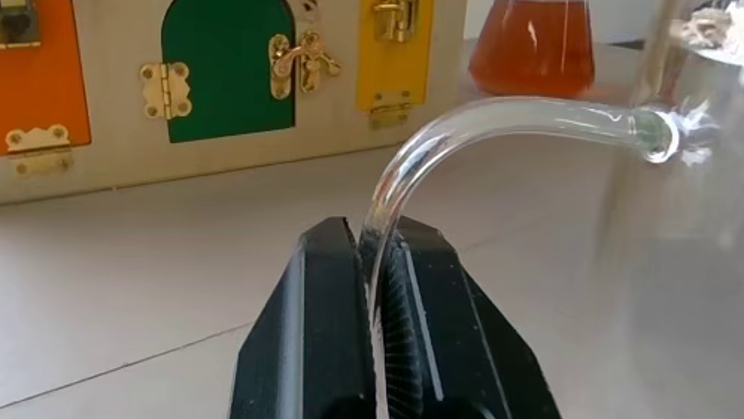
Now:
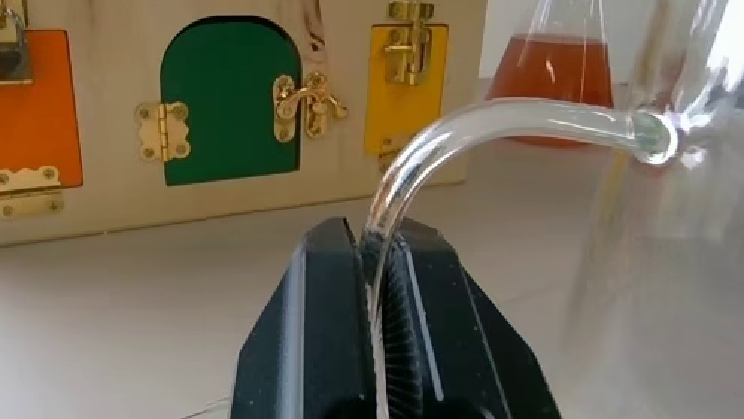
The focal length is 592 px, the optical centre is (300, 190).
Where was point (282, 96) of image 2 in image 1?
[278, 54]
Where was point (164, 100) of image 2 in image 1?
[166, 60]
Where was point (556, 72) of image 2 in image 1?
[538, 33]
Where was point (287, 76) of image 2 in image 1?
[281, 36]
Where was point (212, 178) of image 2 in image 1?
[213, 134]
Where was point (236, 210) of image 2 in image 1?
[236, 166]
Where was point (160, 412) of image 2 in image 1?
[179, 338]
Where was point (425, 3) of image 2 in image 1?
out of view
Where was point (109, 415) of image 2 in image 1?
[133, 342]
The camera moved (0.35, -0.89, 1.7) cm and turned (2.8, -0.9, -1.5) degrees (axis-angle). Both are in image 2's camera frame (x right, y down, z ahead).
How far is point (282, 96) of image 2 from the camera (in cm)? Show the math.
Match in image 1: (278, 54)
Lens distortion: small
Without the rotation = (278, 54) rotated by (-2.8, 0.9, 1.5) degrees = (291, 84)
Shift in y = 84 - 96 = -12 px
Pixels from centre = 84 - 190 = -106 px
Depth = (focal length * move down - pixels from centre * move ahead) / shift = (592 * (-0.89) - (-106) * 1.7) / (-12) = (-526.88 - (-180.2)) / (-12) = -346.68 / (-12) = 28.9 cm
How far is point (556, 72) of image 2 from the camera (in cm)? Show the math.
Match in image 1: (538, 33)
Lens distortion: small
Without the rotation = (538, 33) rotated by (-2.8, 0.9, 1.5) degrees = (550, 69)
Shift in x = 550 - 556 = -6 px, too small to triangulate
Depth by eye ~ 41.6 cm
